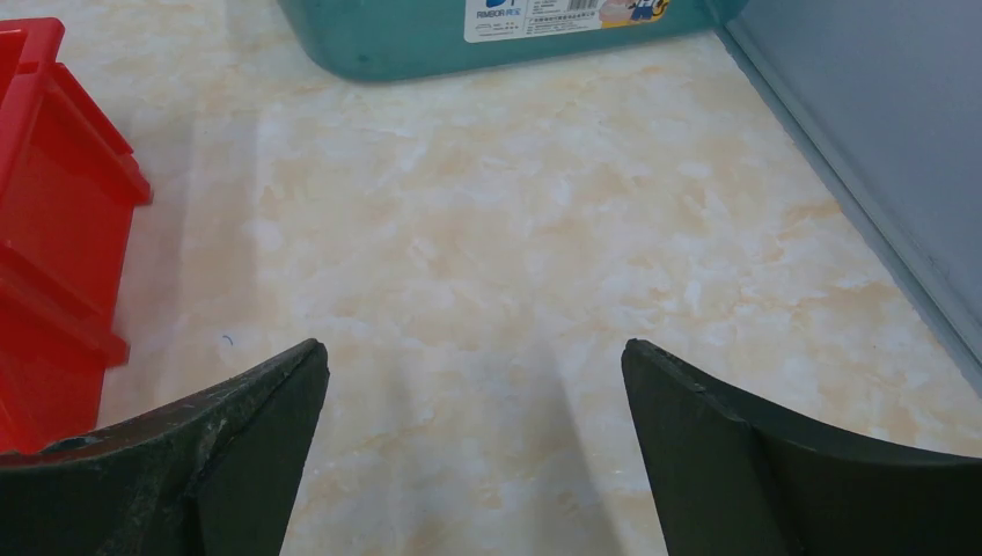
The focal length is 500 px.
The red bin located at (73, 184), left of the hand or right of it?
I'm going with left.
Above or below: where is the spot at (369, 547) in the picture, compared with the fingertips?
The spot at (369, 547) appears below the fingertips in the picture.
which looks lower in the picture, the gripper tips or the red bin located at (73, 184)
In the picture, the gripper tips appear lower than the red bin located at (73, 184).
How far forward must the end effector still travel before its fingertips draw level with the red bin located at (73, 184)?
Approximately 8.4 centimetres.
